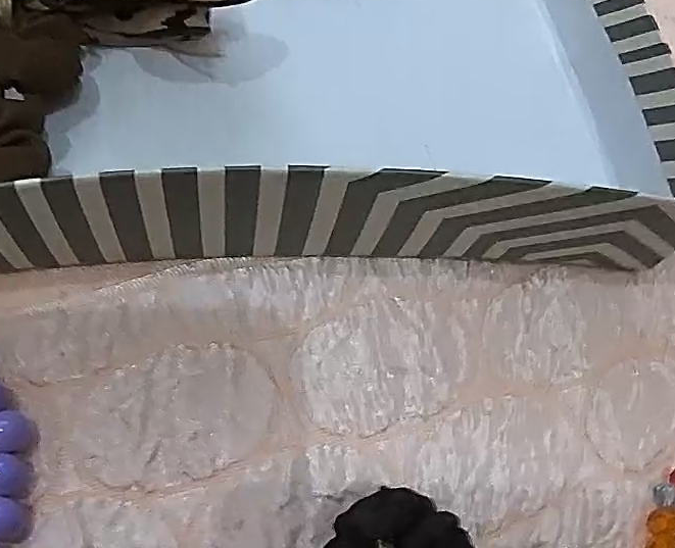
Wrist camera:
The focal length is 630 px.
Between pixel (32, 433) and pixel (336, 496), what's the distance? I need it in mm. 65
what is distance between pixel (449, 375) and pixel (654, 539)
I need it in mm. 64
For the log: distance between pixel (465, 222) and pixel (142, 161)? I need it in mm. 78
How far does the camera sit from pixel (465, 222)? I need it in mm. 130
